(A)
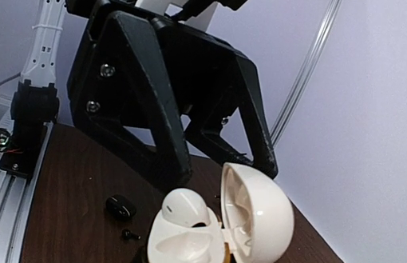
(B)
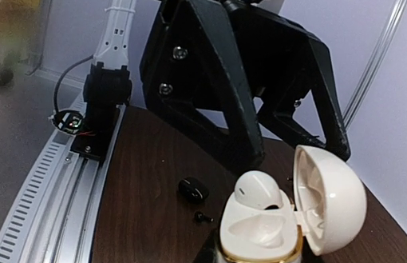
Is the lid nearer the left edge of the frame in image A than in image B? yes
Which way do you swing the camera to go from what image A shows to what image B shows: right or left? left
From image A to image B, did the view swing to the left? yes
